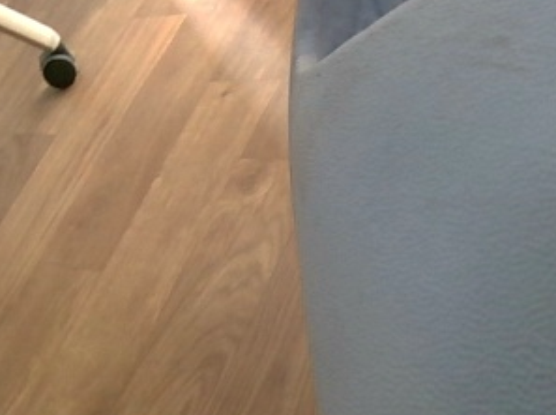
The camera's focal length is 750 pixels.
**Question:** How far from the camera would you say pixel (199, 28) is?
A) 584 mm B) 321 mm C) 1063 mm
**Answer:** C) 1063 mm

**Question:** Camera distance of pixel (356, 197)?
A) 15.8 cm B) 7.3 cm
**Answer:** B) 7.3 cm

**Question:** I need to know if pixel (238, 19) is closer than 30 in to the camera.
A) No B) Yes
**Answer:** A) No

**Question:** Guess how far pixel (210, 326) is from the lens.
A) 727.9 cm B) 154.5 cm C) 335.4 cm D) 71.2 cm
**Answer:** D) 71.2 cm

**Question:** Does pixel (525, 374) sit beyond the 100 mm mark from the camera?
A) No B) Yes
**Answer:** A) No

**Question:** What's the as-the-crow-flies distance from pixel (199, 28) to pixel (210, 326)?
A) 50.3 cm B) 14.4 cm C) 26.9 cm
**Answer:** A) 50.3 cm

